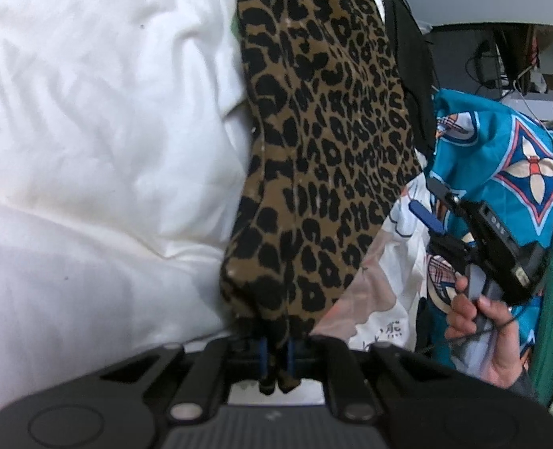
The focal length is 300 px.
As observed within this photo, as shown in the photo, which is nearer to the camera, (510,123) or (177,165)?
(177,165)

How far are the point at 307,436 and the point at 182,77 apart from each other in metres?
0.14

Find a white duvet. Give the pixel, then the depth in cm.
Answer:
(77, 153), 8.7 cm

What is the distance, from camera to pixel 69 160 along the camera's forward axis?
0.08m

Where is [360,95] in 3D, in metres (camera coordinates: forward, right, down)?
(0.255, 0.079, -0.125)

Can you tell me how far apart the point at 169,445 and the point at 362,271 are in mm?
227

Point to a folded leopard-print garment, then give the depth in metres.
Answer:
(316, 153), 0.199 metres

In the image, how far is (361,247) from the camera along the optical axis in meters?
0.24

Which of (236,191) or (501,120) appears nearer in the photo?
(236,191)

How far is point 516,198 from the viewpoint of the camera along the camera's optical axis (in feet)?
1.30

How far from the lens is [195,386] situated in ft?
0.21

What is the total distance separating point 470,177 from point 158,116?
55.4 centimetres

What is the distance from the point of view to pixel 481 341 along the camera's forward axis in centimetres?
29.1

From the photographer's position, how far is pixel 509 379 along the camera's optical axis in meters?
0.26

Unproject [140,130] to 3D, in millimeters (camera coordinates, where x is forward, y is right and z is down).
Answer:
(107, -55, -39)

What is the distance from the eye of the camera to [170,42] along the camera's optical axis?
0.12 metres

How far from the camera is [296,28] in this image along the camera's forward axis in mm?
168

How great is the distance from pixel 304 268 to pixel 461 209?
0.757 ft

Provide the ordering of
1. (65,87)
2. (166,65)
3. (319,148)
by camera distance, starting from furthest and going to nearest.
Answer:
(319,148) → (166,65) → (65,87)
